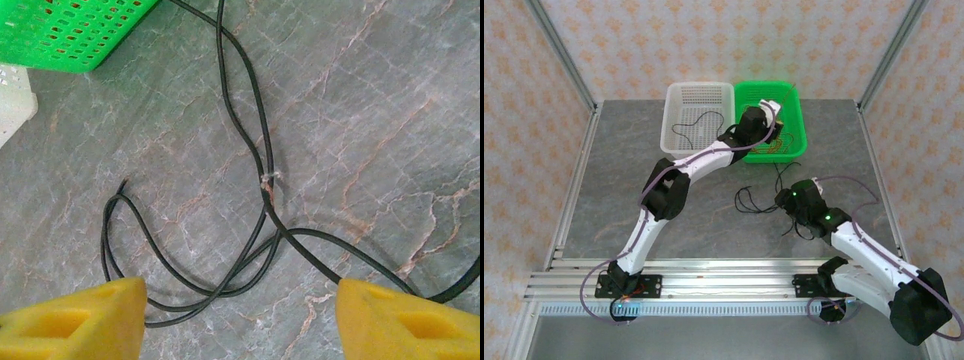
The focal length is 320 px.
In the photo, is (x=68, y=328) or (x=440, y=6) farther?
(x=440, y=6)

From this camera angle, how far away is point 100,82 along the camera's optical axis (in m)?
0.262

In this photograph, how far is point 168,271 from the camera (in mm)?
210

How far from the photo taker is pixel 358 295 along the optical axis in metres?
0.078

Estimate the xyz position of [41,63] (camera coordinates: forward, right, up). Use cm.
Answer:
(21.6, -13.8, 8.1)

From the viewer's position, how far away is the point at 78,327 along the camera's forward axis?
0.213 feet

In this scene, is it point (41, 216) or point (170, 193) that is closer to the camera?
point (170, 193)

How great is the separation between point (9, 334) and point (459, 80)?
0.567 ft

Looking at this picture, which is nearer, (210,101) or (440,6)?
(440,6)

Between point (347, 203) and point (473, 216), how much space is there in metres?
0.051

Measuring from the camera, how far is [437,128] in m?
0.137

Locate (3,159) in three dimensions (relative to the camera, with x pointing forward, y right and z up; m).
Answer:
(0.347, -0.261, 0.023)

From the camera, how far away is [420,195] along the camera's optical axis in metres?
0.140

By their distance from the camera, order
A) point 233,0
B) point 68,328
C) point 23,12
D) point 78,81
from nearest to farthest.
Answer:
1. point 68,328
2. point 23,12
3. point 233,0
4. point 78,81

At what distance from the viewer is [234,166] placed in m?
0.191

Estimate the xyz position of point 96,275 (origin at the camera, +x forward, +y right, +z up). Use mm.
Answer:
(255, -116, -77)

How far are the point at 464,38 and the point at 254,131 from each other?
10.7 centimetres

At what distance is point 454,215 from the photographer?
0.133 m

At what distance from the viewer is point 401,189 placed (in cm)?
14.4

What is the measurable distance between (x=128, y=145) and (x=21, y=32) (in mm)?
94

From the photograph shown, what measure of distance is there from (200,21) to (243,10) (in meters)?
0.033

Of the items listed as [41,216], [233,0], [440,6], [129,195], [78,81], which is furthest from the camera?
[41,216]

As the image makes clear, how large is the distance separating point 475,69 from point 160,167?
7.28 inches
